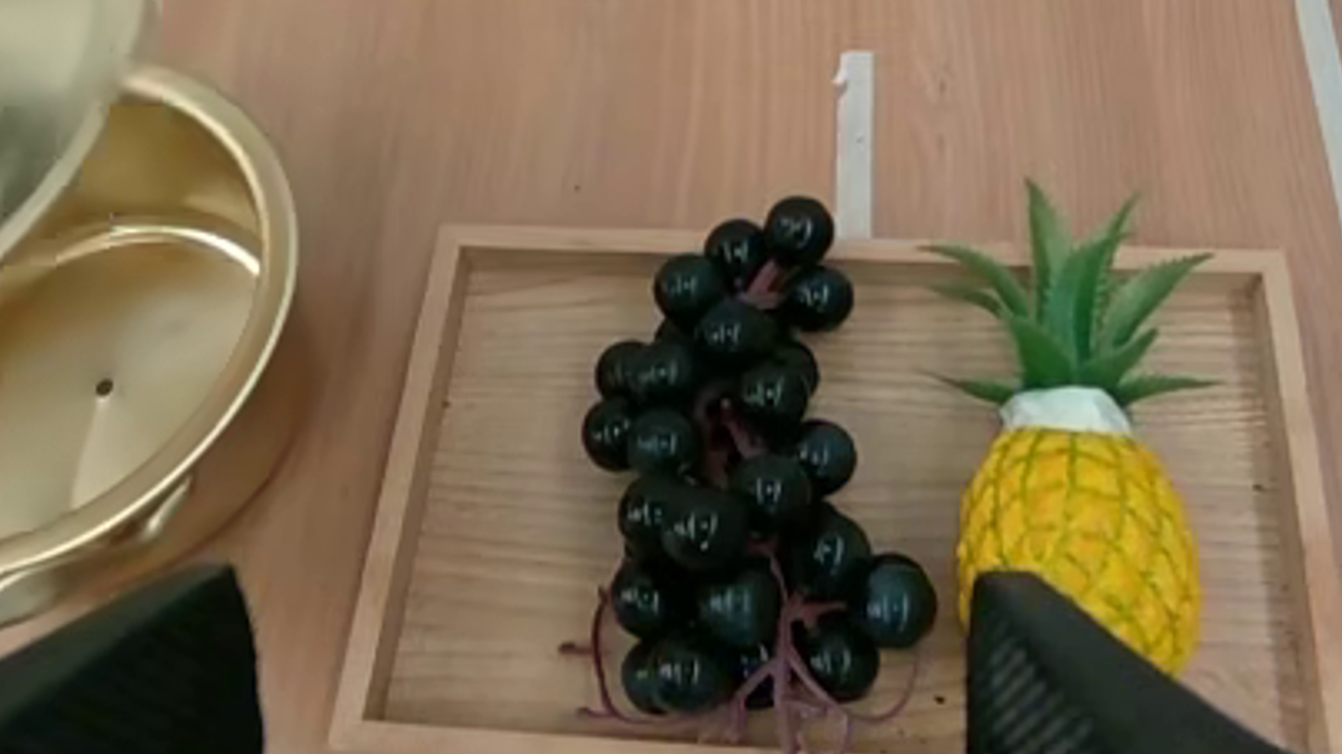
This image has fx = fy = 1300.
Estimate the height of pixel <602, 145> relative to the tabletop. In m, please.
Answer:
0.000
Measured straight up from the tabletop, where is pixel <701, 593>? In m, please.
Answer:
0.053
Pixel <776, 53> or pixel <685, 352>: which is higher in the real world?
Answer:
pixel <685, 352>
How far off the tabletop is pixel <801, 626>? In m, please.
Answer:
0.037
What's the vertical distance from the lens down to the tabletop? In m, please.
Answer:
0.366
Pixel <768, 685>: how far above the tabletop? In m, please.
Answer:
0.031
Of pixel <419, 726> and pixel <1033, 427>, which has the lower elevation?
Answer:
pixel <419, 726>
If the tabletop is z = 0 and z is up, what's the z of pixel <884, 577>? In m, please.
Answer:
0.048
